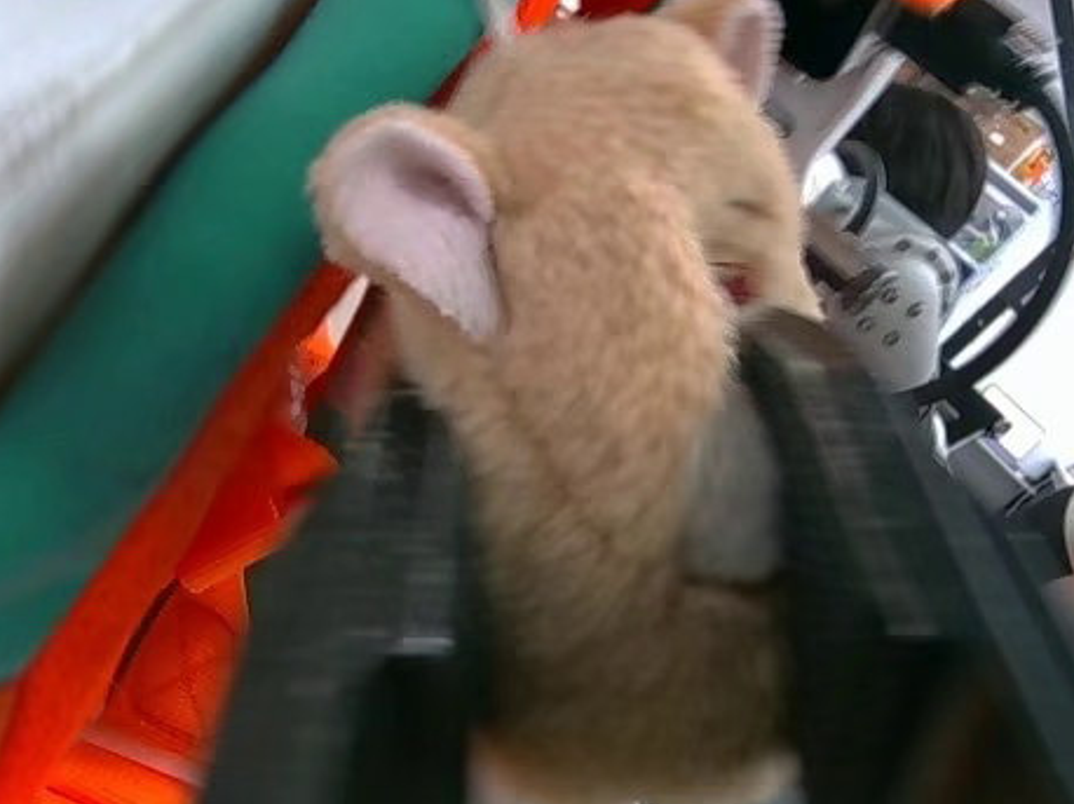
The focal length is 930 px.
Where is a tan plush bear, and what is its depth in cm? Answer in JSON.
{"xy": [575, 233], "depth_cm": 7.5}
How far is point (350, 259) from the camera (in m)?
0.08
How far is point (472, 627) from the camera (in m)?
0.07
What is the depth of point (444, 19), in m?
0.10
